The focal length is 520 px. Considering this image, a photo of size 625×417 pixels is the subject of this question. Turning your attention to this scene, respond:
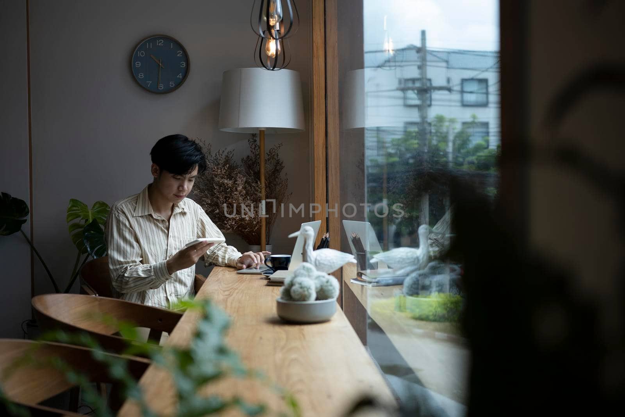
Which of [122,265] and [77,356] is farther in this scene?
[122,265]

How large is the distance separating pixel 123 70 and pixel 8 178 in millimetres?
1128

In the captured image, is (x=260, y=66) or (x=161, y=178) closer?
(x=161, y=178)

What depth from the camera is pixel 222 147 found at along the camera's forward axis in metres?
3.68

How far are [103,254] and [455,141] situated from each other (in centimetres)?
314

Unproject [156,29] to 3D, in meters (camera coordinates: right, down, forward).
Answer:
(-1.12, -1.28, 3.70)

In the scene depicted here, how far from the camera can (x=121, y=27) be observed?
12.1 ft

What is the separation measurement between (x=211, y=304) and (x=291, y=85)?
2875mm

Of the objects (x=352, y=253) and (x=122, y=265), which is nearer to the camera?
(x=352, y=253)

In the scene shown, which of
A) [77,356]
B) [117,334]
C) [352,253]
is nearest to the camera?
[77,356]

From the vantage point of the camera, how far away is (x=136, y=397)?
361 millimetres

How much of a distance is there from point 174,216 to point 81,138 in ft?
5.51

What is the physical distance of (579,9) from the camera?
11.8 inches

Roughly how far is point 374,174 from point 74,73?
3260 millimetres

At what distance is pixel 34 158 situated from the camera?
3.70 metres

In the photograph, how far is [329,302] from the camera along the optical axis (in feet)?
3.94

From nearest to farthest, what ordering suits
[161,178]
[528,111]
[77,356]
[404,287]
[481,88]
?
[528,111] < [481,88] < [404,287] < [77,356] < [161,178]

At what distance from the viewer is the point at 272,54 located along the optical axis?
241 cm

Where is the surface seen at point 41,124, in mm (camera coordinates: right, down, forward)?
(-1946, -599, 3693)

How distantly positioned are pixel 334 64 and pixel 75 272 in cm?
247

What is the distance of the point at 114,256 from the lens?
2242mm

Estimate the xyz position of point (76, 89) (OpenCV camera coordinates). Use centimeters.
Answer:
(-170, -86, 371)

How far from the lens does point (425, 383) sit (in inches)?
27.3
